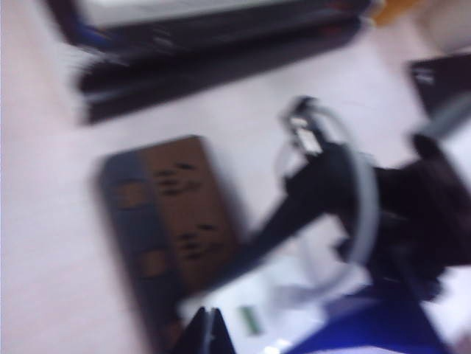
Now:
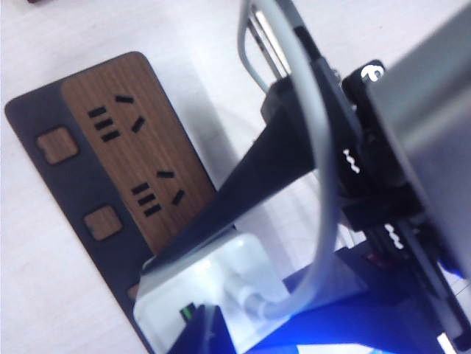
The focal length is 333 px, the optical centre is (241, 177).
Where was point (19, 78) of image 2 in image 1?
[72, 205]
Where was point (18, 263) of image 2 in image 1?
out of view
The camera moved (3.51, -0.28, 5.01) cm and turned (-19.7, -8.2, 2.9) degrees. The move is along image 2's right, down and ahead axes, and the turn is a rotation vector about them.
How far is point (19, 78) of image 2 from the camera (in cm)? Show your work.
Same point in image 1: (72, 205)
Lens distortion: small
Corrected for the turn = (72, 205) rotated by (19.7, 8.2, -2.9) degrees = (124, 97)
Parallax in x = 124 - 19 = 105 px
Pixels from centre = 124 - 241 = -117 px
Depth = (focal length · move right - pixels from centre · move ahead) / parallax = (333 · 3.51 - (-117) · 5.01) / 105 = (1168.83 - (-586.17)) / 105 = 1755 / 105 = 16.7 cm
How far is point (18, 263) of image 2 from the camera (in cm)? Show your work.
Same point in image 1: out of view, so can't triangulate
Depth by eye ≈ 17.2 cm
